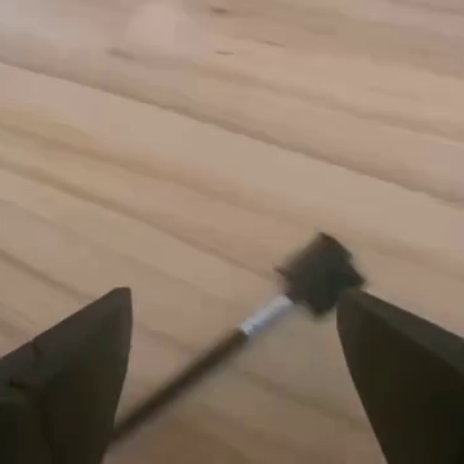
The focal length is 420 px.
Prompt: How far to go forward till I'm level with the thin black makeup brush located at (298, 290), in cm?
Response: 4.4 centimetres

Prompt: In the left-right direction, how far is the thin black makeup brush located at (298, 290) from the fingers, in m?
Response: 0.026 metres right

